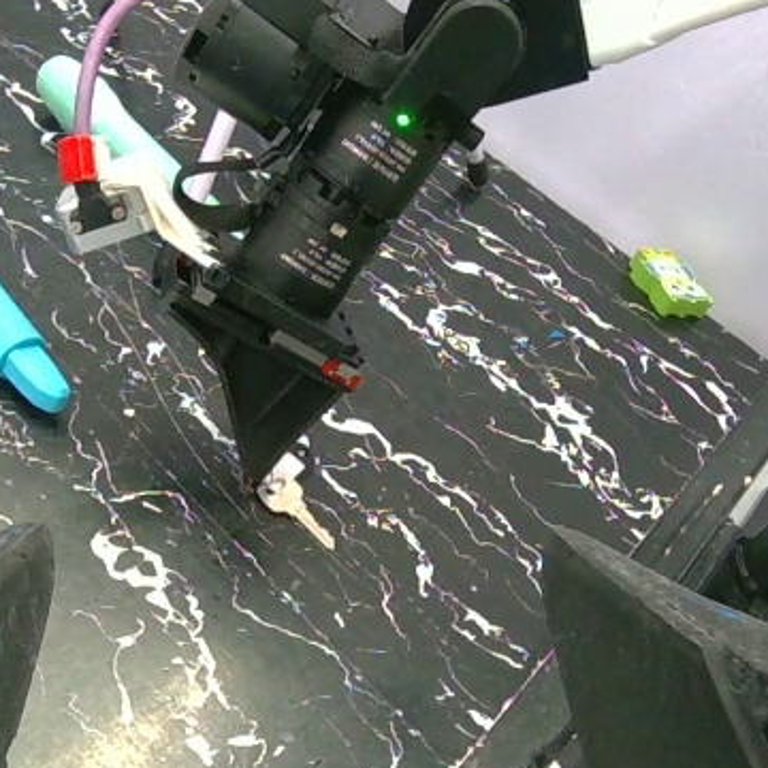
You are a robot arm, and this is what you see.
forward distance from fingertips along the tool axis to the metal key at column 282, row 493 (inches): 8
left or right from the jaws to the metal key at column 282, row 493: left
